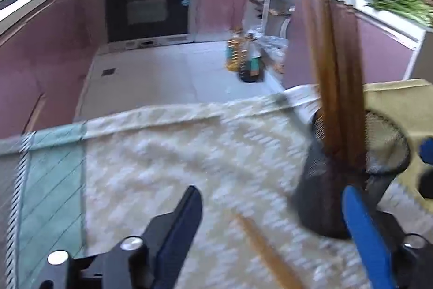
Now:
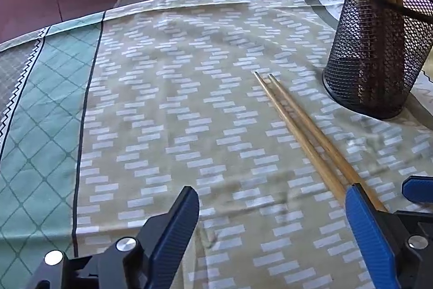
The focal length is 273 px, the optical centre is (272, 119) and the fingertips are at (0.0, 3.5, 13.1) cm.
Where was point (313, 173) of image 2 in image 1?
out of view
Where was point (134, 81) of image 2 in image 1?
[124, 219]
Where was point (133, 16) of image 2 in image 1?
[112, 135]
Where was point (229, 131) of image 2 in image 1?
[215, 271]
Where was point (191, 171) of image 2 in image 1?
out of view
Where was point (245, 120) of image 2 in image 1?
[227, 258]
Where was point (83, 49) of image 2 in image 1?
[70, 170]
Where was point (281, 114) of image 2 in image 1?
[256, 251]
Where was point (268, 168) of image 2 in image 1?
out of view
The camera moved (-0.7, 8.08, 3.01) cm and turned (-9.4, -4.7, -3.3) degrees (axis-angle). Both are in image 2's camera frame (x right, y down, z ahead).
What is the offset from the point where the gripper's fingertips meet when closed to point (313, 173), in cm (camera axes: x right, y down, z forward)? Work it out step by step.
Match in image 1: out of view, so can't triangulate
Estimated depth ≈ 17.2 cm
Right of the camera ≈ 2.7 cm
Down from the camera ≈ 3.5 cm
Offset = (right, down, depth) - fingertips = (2.7, 3.5, 17.2) - (0.0, 3.5, 13.1) = (2.7, 0.0, 4.1) cm
Between the fingers? no
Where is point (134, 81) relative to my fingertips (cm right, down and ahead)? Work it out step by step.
Match in image 1: (124, 219)
Lens distortion: too large to triangulate
Estimated depth ≈ 20.9 cm
Right of the camera ≈ -11.7 cm
Down from the camera ≈ -3.2 cm
Offset = (right, down, depth) - fingertips = (-11.7, -3.2, 20.9) - (0.0, 3.5, 13.1) = (-11.7, -6.7, 7.8) cm
Between the fingers? no
